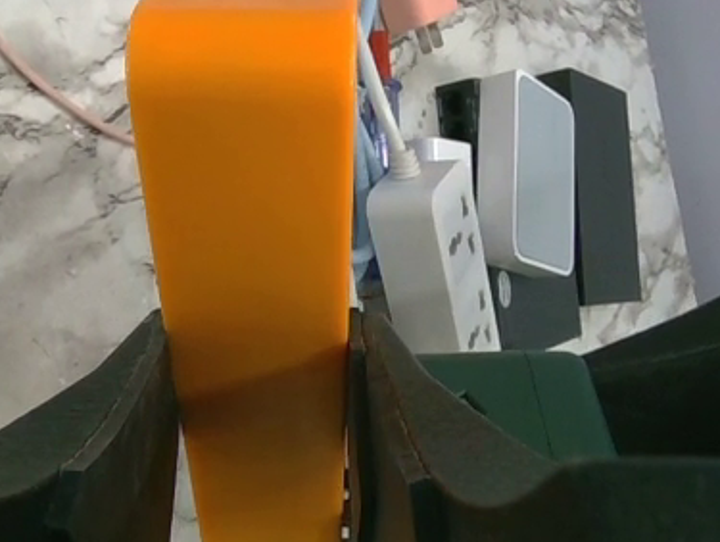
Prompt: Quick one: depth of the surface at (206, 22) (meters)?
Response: approx. 0.096 m

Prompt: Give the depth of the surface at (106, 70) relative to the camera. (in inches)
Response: approx. 10.4 in

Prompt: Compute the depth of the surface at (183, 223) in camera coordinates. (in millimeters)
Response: approx. 109 mm

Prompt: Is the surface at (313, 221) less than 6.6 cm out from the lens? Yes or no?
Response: no

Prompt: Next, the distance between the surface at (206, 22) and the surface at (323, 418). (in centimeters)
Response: approx. 7.4 cm

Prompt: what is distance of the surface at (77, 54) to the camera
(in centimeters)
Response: approx. 25.5 cm

